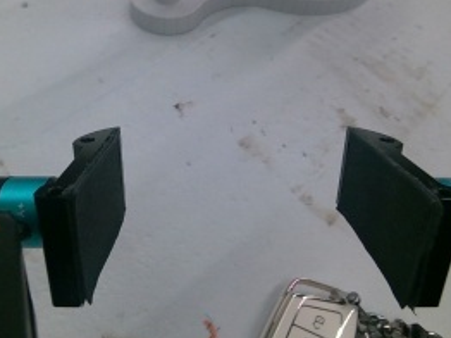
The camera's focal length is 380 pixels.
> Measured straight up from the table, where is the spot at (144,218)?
0 mm
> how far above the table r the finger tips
100 mm
